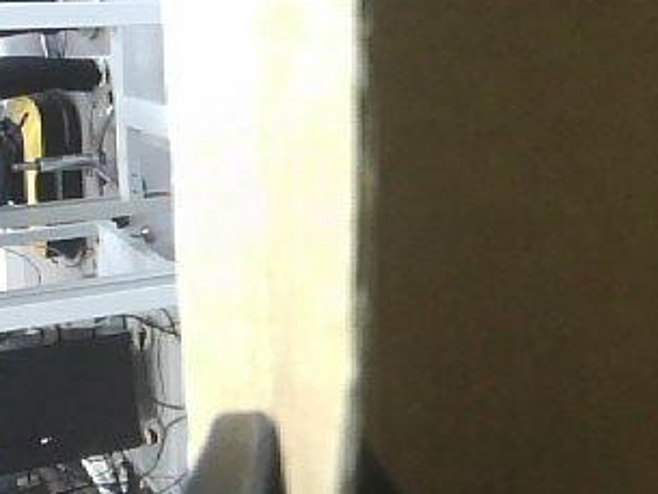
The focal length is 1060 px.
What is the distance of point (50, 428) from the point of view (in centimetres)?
292.5

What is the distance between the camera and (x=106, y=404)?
9.894 ft

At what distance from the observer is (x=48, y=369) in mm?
2884

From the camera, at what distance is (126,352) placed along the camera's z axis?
3022 mm

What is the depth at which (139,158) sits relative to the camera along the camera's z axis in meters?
2.81

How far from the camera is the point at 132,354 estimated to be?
119.32 inches

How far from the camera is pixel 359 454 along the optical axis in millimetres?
88

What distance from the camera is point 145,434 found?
3102mm

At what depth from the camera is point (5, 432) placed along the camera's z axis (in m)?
2.85
